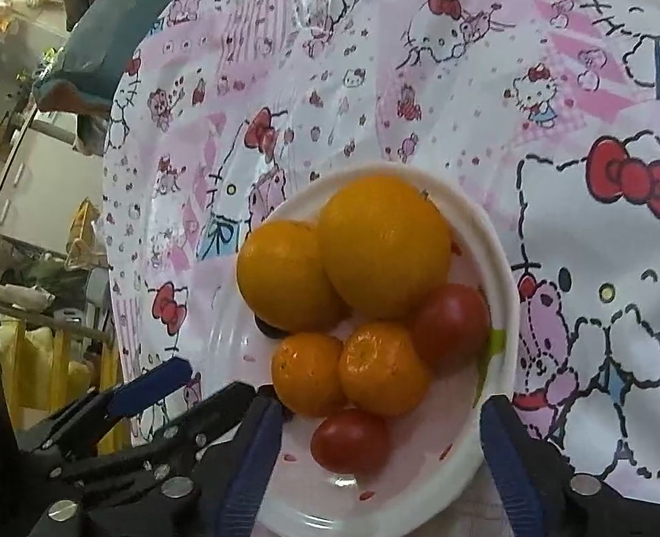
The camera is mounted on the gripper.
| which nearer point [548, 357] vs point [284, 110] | Point [548, 357] |
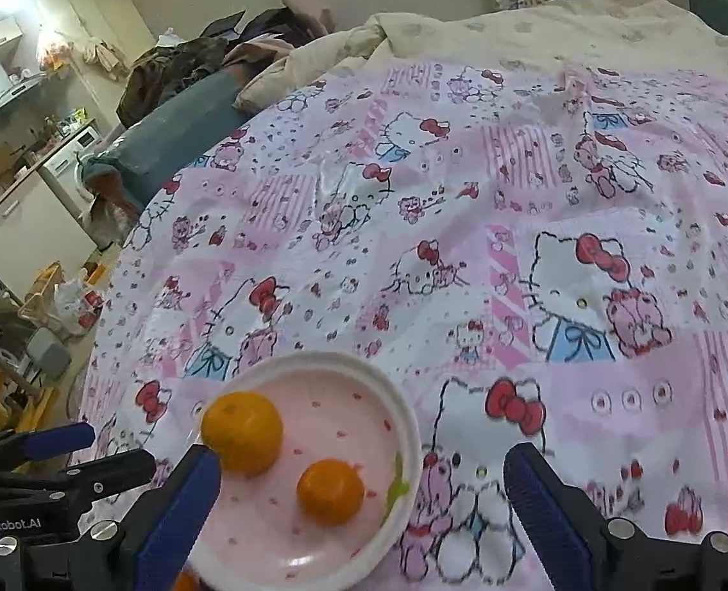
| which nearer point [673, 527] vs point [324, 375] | Point [673, 527] |
